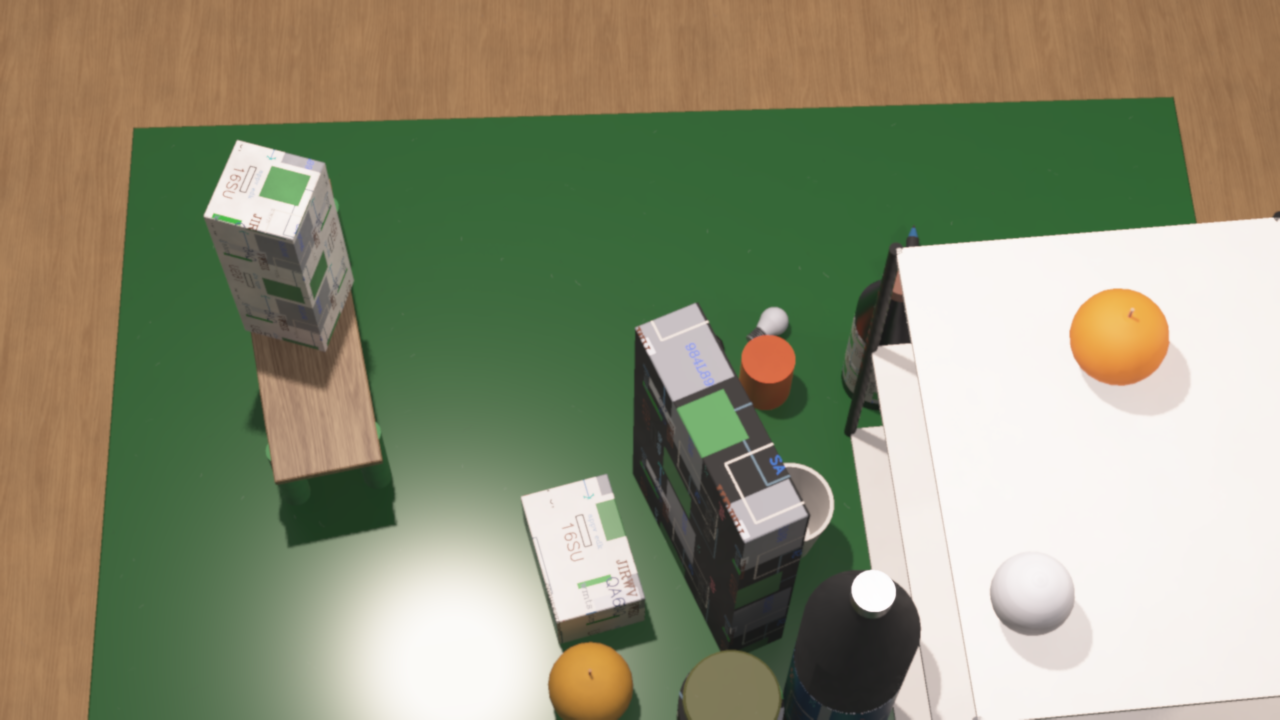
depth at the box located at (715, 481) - 1.50 m
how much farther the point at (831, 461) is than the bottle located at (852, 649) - 0.35 m
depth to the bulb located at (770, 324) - 1.85 m
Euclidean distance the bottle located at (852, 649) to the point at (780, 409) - 0.40 m
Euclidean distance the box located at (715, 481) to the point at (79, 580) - 1.17 m
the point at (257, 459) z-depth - 1.81 m
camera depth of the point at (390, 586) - 1.76 m
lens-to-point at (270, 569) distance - 1.77 m
